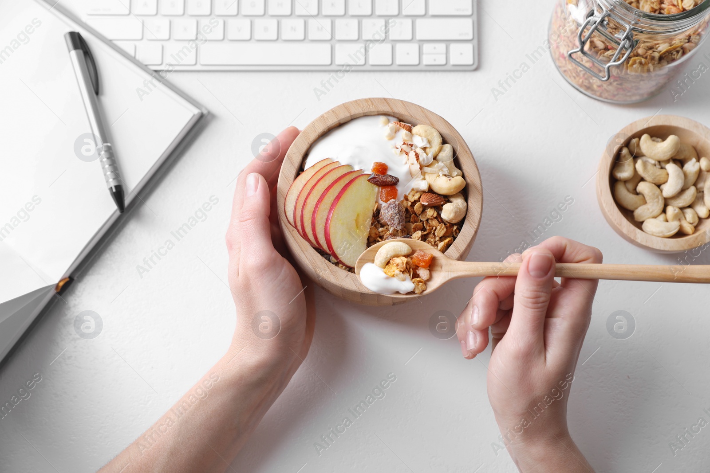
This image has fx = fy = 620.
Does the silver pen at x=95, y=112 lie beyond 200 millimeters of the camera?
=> Yep.
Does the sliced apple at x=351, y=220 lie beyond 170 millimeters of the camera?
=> Yep.
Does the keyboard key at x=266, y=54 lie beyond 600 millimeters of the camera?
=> Nope.
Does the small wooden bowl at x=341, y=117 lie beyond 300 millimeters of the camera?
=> Yep.
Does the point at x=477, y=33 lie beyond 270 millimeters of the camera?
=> Yep.
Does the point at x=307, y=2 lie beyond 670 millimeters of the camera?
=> Nope.
